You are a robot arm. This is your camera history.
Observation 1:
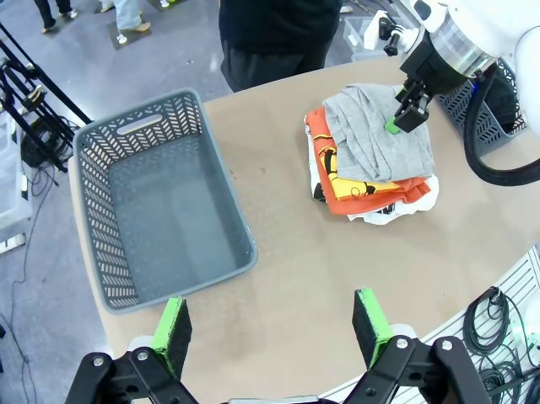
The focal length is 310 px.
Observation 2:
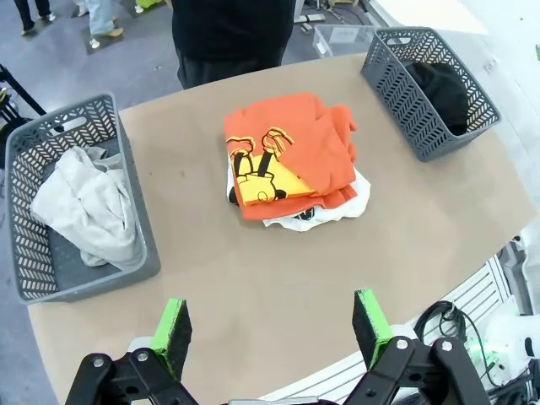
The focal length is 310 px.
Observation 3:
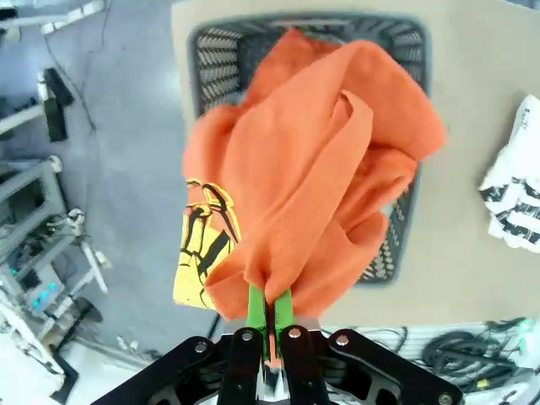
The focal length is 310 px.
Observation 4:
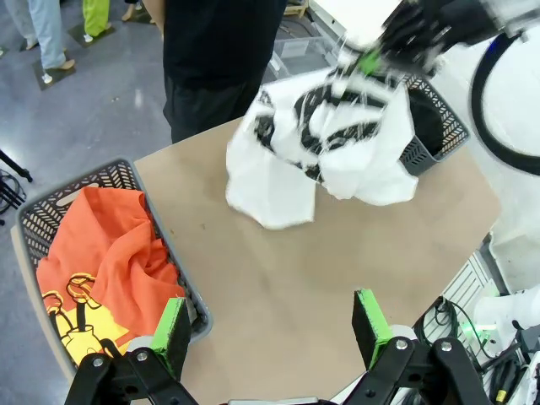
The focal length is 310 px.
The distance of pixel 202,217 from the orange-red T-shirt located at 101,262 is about 0.223 m.
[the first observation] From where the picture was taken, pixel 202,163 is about 0.551 m away.
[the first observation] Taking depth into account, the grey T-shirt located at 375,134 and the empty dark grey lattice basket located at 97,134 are 0.455 m apart.
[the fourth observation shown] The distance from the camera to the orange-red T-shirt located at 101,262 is 0.386 m.
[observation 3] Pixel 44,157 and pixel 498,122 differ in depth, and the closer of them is pixel 498,122.
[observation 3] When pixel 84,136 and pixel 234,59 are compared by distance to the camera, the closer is pixel 234,59.
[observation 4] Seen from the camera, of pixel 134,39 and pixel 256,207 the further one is pixel 134,39.
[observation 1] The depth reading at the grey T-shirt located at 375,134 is 0.445 m.
